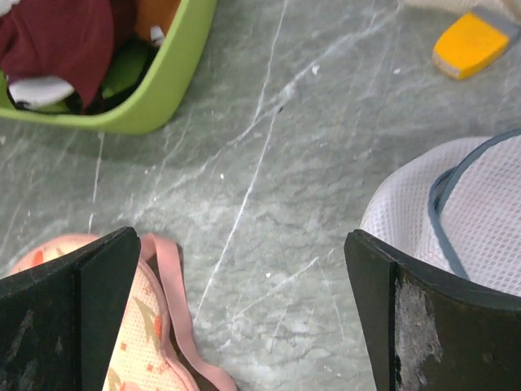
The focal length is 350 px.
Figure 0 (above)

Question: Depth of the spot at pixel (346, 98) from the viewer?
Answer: 334 millimetres

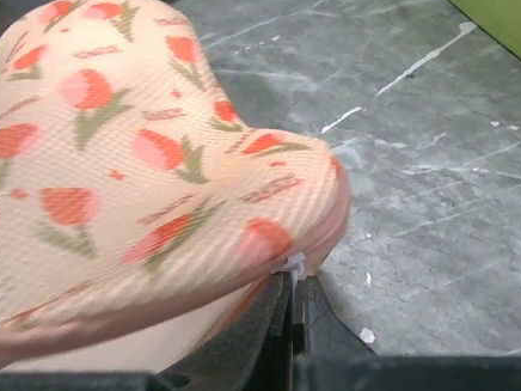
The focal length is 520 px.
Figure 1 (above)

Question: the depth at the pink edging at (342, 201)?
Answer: 153 millimetres

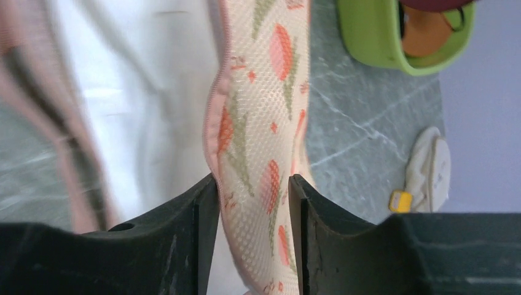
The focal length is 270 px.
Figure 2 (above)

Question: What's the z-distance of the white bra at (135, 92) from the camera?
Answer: 192 millimetres

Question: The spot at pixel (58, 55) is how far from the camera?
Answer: 162 millimetres

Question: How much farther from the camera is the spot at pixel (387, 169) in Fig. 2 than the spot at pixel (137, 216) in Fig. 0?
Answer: 90 millimetres

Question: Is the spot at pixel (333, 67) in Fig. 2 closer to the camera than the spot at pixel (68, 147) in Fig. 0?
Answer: Yes

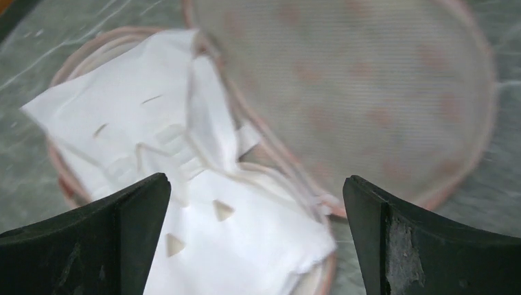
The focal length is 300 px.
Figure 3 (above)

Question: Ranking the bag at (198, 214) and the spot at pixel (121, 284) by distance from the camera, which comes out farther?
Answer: The bag at (198, 214)

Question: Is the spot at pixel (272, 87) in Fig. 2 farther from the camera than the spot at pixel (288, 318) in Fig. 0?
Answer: No

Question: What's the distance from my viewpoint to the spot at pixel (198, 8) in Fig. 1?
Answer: 436 millimetres

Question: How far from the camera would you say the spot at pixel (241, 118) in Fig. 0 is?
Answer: 366 millimetres

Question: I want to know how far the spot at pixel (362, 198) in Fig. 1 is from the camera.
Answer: 278 millimetres

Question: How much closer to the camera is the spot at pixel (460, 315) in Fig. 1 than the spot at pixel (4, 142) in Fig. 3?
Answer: 93 millimetres

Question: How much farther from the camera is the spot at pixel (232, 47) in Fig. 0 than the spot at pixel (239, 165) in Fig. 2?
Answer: 266 millimetres

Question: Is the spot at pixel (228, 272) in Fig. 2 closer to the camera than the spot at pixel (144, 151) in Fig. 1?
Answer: No

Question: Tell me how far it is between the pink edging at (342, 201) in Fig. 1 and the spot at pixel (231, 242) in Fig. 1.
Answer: 38 millimetres

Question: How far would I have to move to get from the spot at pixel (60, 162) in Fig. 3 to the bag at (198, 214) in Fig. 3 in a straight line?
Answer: 146 millimetres

